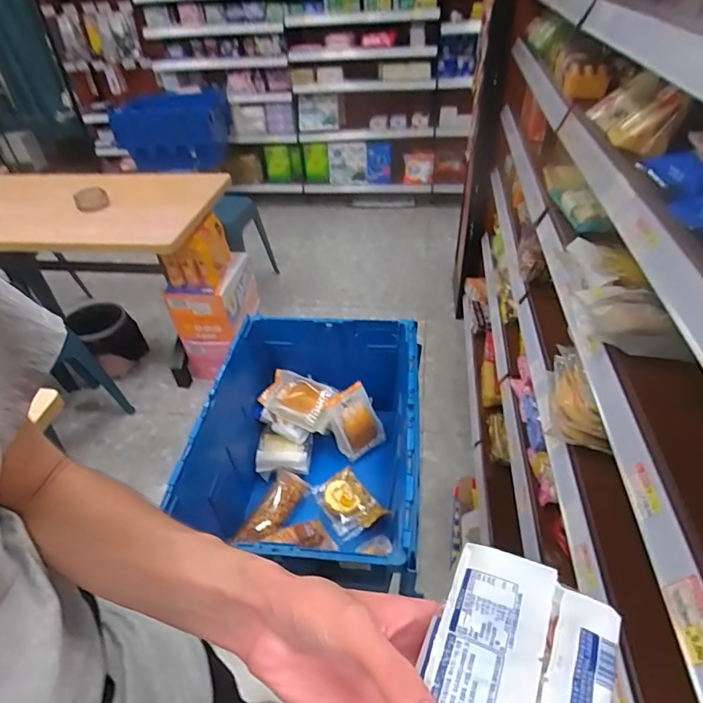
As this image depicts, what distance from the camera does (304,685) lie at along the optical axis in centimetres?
26.1

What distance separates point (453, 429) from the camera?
5.260 ft

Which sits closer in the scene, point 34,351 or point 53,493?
point 34,351

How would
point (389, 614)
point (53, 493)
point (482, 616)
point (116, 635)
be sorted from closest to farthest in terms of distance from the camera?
point (482, 616), point (389, 614), point (53, 493), point (116, 635)

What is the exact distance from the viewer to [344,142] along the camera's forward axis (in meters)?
2.686

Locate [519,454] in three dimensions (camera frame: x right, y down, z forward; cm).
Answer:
(41.7, 25.6, 116.3)

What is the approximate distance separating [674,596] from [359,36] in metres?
2.589

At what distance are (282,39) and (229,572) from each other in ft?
8.927

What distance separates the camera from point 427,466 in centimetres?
157.9

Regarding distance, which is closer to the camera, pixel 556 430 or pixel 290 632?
pixel 290 632

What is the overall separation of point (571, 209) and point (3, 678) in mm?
1047

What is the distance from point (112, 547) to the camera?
1.112 feet

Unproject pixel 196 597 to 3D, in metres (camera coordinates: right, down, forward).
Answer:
(-0.101, 0.159, 0.304)

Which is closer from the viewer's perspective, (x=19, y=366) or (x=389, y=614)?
(x=389, y=614)

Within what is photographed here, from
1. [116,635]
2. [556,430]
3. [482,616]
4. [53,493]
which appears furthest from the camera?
[556,430]

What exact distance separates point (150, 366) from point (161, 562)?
1.817 meters

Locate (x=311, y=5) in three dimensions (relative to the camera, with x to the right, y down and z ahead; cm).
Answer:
(-19.6, -171.0, 232.2)

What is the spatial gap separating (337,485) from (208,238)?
1102 mm

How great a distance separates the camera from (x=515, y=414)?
1205 millimetres

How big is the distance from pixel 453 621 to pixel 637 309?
523mm

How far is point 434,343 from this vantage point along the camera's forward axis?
6.836ft

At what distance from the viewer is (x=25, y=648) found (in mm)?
310

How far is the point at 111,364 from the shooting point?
1844mm
